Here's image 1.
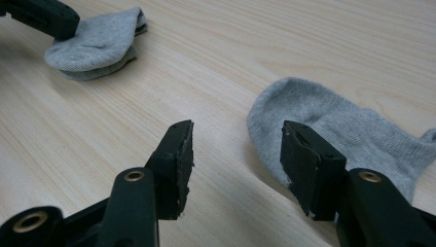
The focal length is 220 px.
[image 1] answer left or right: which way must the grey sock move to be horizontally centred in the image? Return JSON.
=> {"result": "right"}
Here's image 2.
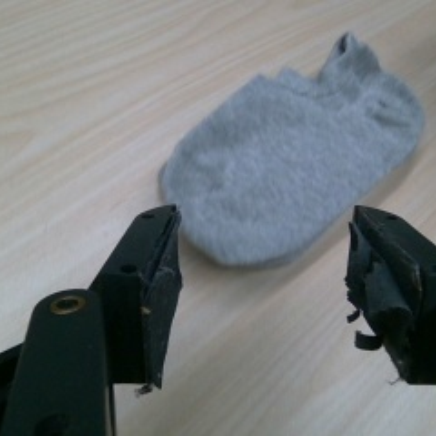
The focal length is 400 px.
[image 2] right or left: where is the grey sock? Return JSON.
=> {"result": "right"}
